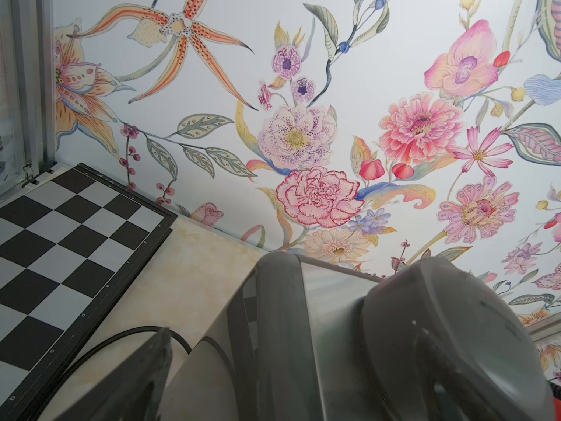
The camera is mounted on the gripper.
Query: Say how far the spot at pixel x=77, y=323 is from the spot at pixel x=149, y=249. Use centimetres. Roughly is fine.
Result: They're about 11 centimetres apart.
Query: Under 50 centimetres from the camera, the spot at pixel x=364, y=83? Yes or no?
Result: Yes.
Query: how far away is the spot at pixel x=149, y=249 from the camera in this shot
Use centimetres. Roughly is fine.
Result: Approximately 36 centimetres.
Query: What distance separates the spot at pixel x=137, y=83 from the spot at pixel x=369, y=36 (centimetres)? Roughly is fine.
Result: Just about 32 centimetres.
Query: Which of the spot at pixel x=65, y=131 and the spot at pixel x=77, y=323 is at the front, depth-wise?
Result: The spot at pixel x=77, y=323 is nearer the lens.
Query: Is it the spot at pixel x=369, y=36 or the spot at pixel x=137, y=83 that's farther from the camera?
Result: My answer is the spot at pixel x=137, y=83.
